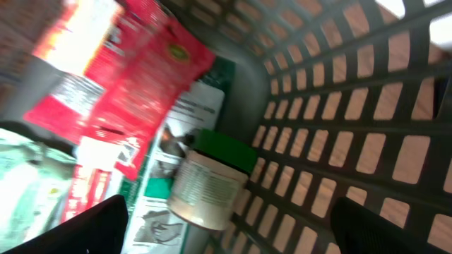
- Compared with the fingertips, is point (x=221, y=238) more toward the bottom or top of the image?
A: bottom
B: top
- A
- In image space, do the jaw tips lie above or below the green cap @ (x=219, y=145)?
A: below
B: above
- A
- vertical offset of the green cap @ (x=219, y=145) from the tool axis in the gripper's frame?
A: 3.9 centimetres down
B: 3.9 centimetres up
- A
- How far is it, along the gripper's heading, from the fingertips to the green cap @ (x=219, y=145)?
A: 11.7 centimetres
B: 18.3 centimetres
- A
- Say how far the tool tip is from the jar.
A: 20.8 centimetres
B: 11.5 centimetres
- B
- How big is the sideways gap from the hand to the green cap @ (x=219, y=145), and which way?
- 0.7 centimetres to the left
